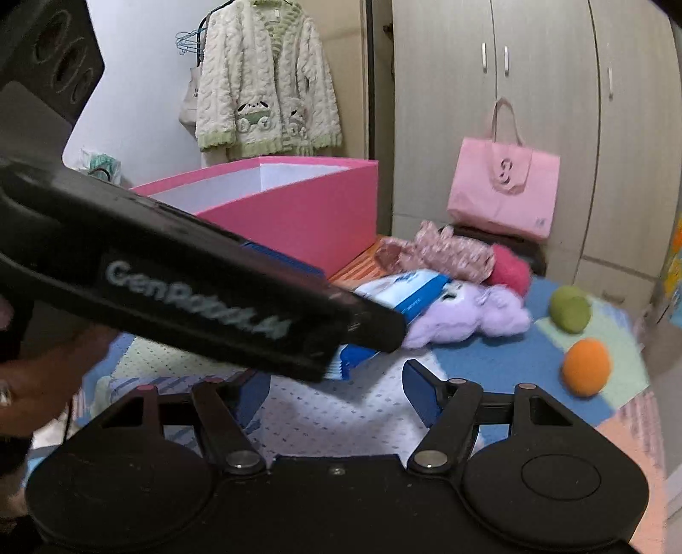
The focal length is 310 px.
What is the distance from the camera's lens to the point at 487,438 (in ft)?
0.50

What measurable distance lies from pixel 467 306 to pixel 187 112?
1.56 m

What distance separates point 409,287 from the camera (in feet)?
0.72

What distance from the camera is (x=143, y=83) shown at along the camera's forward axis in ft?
3.34

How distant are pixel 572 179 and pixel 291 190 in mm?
965

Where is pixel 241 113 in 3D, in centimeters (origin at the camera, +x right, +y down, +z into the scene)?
(-31.1, -59.8, 88.3)

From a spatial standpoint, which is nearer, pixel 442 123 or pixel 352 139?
pixel 442 123

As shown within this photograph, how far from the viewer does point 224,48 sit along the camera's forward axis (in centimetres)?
74.8

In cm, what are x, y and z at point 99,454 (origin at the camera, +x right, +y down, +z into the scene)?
(-5.1, 3.4, 4.8)

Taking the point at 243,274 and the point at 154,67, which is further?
the point at 154,67

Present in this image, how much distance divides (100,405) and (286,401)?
5.46 inches

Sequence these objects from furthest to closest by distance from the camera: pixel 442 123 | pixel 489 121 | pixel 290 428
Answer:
pixel 442 123 > pixel 489 121 > pixel 290 428

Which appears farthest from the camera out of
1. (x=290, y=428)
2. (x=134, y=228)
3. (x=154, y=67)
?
(x=154, y=67)

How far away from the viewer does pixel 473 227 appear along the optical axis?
2.978 ft

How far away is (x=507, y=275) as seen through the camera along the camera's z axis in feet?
0.82

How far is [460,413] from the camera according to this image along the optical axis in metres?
0.08

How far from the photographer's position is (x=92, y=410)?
16.5cm

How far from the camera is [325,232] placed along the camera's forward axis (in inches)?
11.85

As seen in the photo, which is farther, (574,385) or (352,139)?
(352,139)

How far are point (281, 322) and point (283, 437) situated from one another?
0.13 m

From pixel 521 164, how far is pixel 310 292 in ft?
3.13

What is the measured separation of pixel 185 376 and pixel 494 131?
40.76 inches

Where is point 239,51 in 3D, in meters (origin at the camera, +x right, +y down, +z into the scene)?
(-0.315, -0.799, 0.777)
